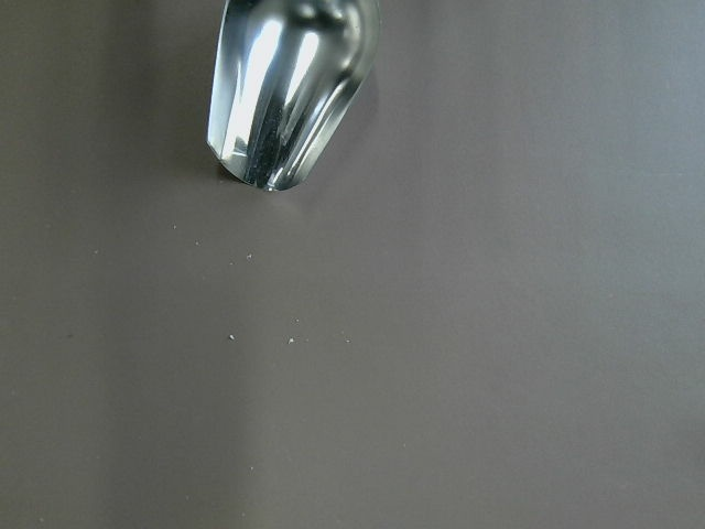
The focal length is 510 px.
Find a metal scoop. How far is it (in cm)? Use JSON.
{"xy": [294, 60], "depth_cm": 32.8}
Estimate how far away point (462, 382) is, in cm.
34.7
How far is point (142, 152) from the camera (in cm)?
34.5
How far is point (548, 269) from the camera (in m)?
0.35
